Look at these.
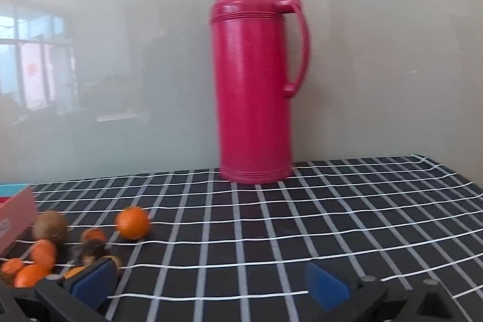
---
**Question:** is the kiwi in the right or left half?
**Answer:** left

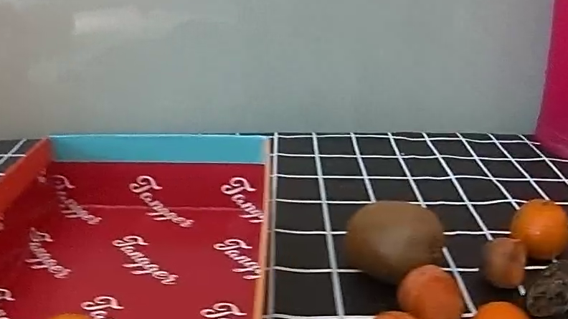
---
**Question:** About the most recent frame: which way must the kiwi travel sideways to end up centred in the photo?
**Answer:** left

